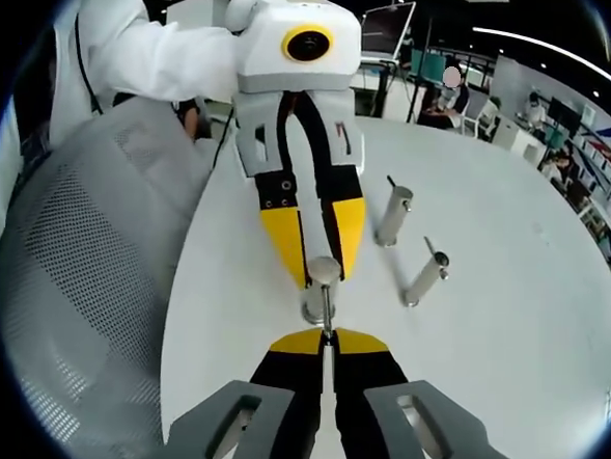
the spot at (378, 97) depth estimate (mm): 753
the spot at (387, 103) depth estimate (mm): 1797
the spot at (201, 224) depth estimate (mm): 234
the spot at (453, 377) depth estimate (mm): 119
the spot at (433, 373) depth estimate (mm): 126
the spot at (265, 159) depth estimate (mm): 122
